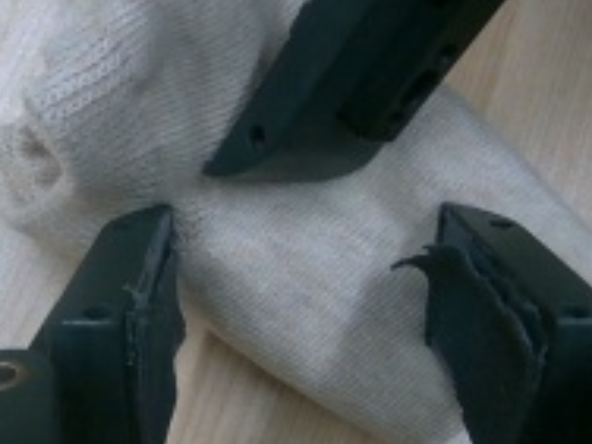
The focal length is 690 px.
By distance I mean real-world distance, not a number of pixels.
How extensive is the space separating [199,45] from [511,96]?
7.1 cm

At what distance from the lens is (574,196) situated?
0.447 feet

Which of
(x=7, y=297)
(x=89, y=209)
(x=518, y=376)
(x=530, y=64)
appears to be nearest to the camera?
(x=518, y=376)

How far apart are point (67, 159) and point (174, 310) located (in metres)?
0.025

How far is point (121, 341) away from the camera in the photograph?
0.230 feet

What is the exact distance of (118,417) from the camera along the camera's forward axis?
0.071 metres

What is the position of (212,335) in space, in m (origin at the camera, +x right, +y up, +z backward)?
(-0.015, -0.020, -0.121)

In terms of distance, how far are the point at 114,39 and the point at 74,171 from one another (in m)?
0.018

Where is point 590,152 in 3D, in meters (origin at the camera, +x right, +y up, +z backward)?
(0.058, 0.013, -0.139)

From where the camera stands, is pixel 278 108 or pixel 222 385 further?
pixel 222 385

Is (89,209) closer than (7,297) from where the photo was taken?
Yes

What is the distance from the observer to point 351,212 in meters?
0.101

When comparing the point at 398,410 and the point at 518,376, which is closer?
the point at 518,376

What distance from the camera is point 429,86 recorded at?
0.090 meters

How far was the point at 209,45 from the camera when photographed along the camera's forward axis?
97 mm

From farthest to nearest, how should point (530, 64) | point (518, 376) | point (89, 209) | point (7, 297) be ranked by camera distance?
1. point (530, 64)
2. point (7, 297)
3. point (89, 209)
4. point (518, 376)

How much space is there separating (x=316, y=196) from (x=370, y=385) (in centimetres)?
2.9

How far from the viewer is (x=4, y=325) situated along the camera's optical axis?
117 mm

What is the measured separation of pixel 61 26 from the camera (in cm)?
13.4

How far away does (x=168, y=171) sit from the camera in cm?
9.3

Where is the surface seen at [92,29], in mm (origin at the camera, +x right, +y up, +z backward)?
(-27, 26, -92)

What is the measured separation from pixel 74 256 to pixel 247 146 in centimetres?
4.7

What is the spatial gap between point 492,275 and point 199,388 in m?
0.057
